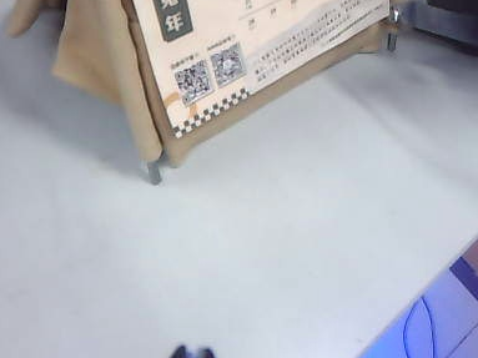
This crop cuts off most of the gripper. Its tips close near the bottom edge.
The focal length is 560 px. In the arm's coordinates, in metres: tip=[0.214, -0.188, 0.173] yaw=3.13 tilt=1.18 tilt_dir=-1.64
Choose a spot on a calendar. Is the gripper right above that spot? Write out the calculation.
Calendar: pixel (90, 41)
Going straight down, the gripper lands: below the image
Error right in the image ≈ -0.052 m
Error up in the image ≈ 0.155 m
Image right, in the arm's axes = (cos(yaw), sin(yaw)) = (cos(3.13), sin(3.13)) = (-1.000, 0.012)
Image up, in the arm's axes = (-sin(yaw), cos(yaw)) = (-0.012, -1.000)
Move = error right × image right + error up × image up = -0.052 × (-1.000, 0.012) + 0.155 × (-0.012, -1.000) = (0.050, -0.156) m
Target = tip + move = (0.214, -0.188) + (0.050, -0.156) = (0.264, -0.344) m
Length of the move = √(0.050² + (-0.156)²) = 0.164 m
Lined up (within 0.02 m)? 0.164 ≥ 0.02, so no
